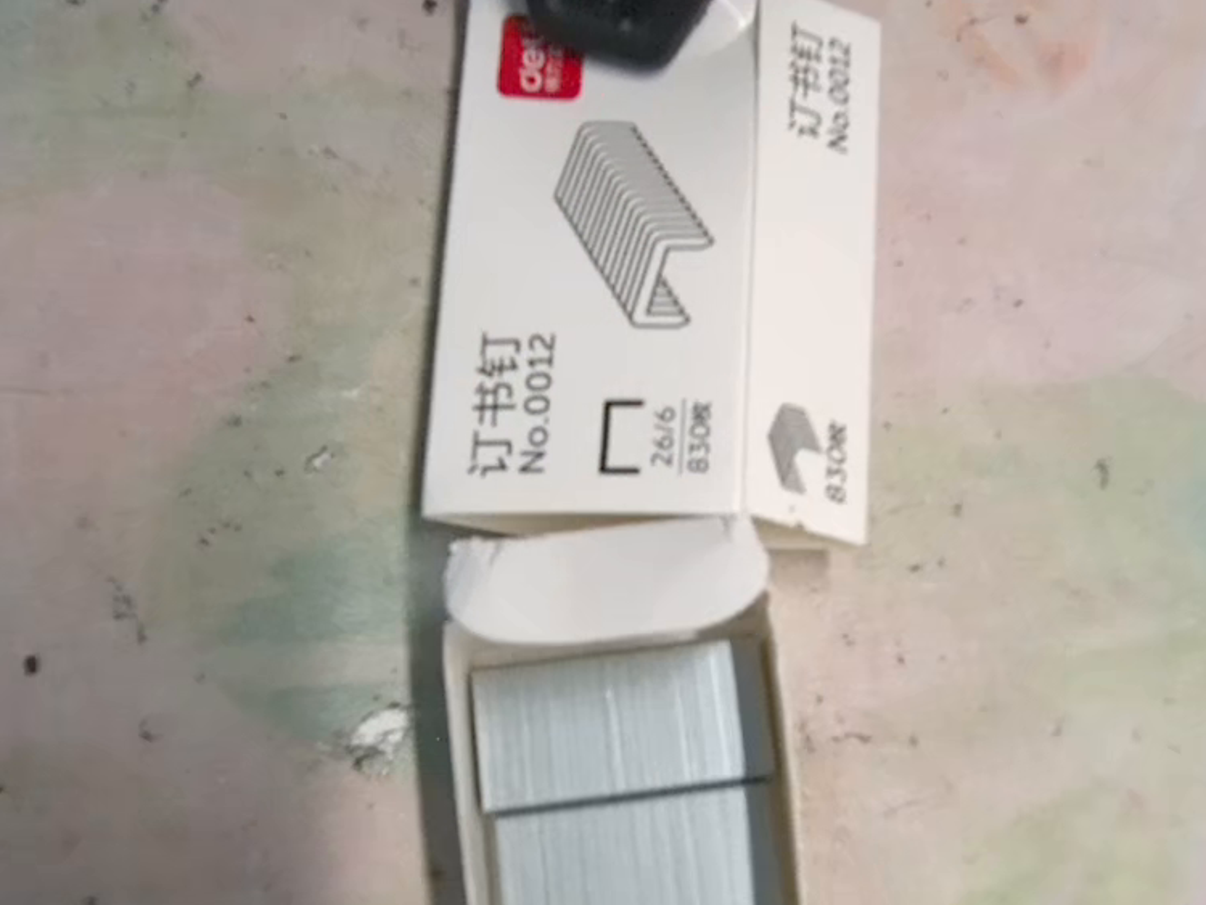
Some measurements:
Does the box at (656, 280) fit in 90 mm of space side to side? (yes/no) Answer: yes
